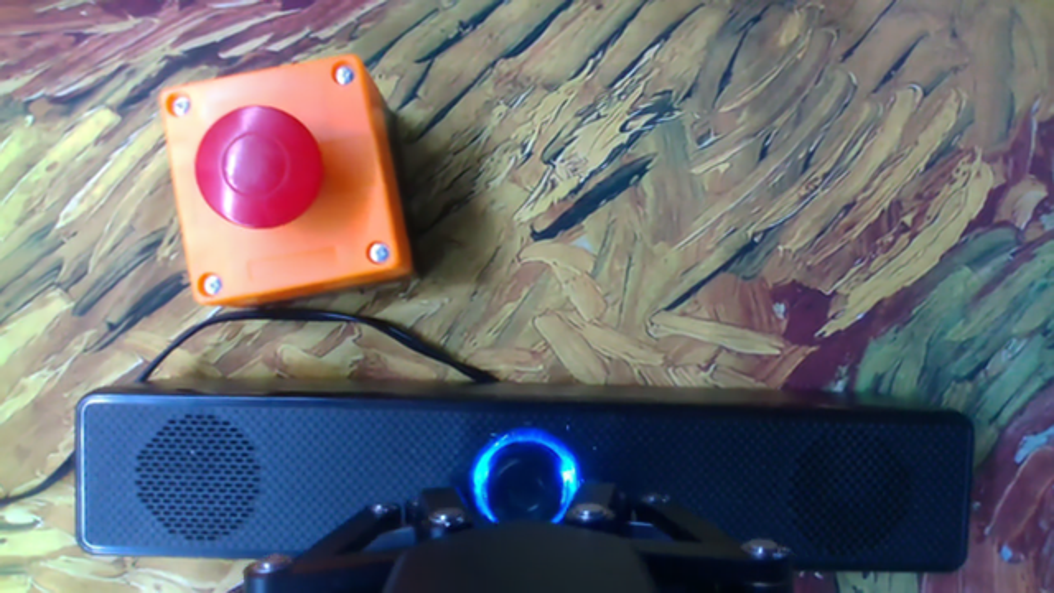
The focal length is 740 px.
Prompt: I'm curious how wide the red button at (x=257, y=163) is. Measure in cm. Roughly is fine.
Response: Approx. 4 cm

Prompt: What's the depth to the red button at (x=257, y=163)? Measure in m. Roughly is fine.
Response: Approx. 0.24 m

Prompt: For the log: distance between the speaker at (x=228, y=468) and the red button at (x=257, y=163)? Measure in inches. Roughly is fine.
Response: Approx. 4 in

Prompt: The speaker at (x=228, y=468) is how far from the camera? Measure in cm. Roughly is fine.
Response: Approx. 27 cm

